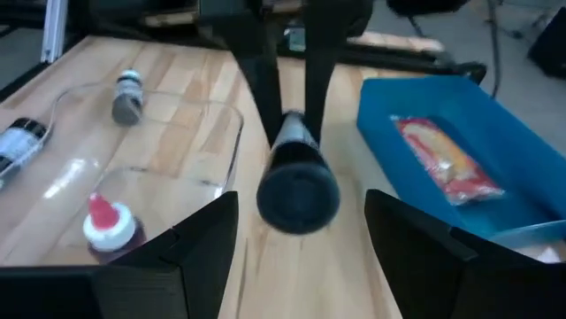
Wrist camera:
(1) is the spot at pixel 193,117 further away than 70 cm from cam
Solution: No.
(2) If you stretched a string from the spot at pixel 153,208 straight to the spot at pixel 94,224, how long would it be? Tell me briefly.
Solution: Around 13.1 cm.
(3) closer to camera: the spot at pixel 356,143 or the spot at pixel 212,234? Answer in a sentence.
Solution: Pretty sure it's the spot at pixel 212,234.
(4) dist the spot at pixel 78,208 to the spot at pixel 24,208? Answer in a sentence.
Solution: I'd say 5.0 cm.
